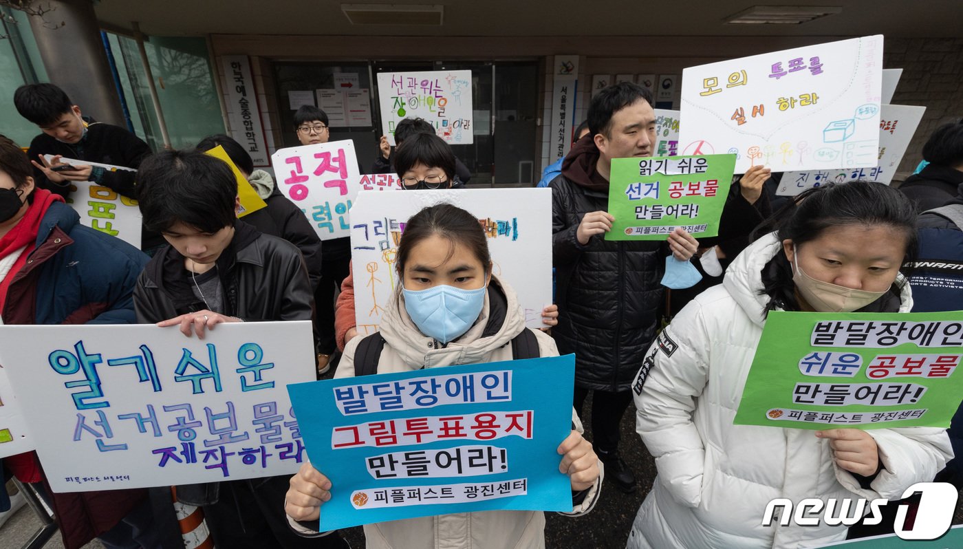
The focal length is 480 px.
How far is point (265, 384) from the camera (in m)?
1.032
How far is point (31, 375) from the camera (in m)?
0.981
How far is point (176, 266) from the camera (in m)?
1.148
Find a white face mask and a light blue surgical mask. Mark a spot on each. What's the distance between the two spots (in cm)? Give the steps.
White face mask: at (829, 292), depth ≈ 87.1 cm
Light blue surgical mask: at (444, 310), depth ≈ 90.7 cm
Gap across the image ≈ 69.9 cm
Depth gap = 90.7 - 87.1 = 3.6 cm
Straight-line distance = √(gap across the image² + depth gap²) = √(69.9² + 3.6²) = 70.0 cm
